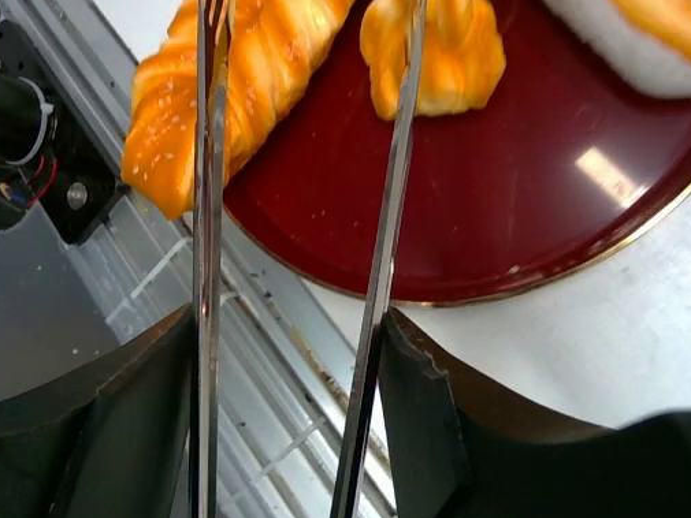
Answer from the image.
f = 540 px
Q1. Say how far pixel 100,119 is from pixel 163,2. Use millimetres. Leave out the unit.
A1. 98

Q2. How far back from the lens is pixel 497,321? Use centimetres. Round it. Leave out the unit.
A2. 28

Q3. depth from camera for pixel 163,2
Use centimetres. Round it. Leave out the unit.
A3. 37

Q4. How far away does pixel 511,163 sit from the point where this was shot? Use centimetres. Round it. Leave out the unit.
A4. 28

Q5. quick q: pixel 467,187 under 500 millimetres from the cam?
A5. Yep.

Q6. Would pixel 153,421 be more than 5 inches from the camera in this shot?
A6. Nope.

